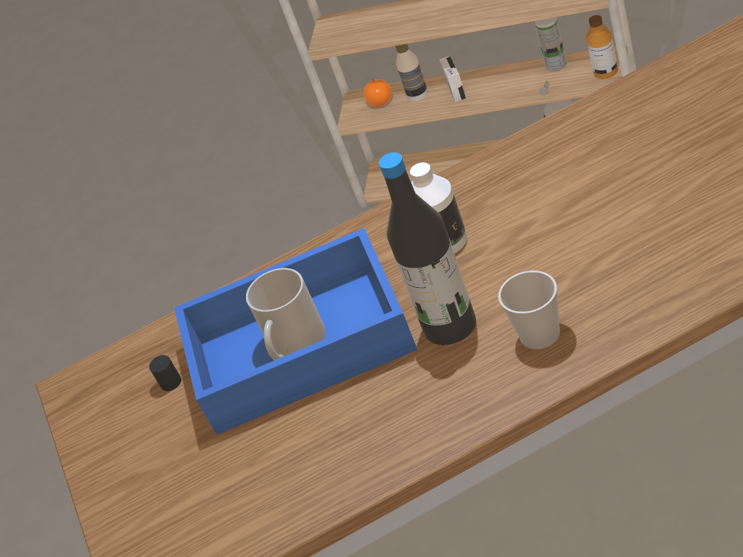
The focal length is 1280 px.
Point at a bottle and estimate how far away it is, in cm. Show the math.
Pixel: (426, 260)
Opposite edges: (394, 257), (449, 238)
Size in the image = √((449 - 394)² + (257 - 238)²) = 58 px
True size ≈ 7.5 cm
Depth = focal length × true size / size in the image = 1280 × 7.5 / 58 = 165.5 cm
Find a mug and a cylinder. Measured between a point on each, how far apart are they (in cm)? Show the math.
Mug: at (288, 319), depth ≈ 176.8 cm
Cylinder: at (165, 373), depth ≈ 182.9 cm
Offset across the image ≈ 19.6 cm
Depth offset = 182.9 - 176.8 = 6.1 cm
Straight-line distance = √(offset across the image² + depth offset²) = √(19.6² + 6.1²) = 20.5 cm
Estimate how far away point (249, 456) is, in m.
1.716
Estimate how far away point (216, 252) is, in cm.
337.4
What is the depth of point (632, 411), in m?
2.609
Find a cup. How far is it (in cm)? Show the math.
Pixel: (527, 299)
Opposite edges: (526, 271), (531, 348)
Size in the image = √((531 - 526)² + (348 - 271)²) = 77 px
True size ≈ 10.2 cm
Depth = focal length × true size / size in the image = 1280 × 10.2 / 77 = 169.6 cm
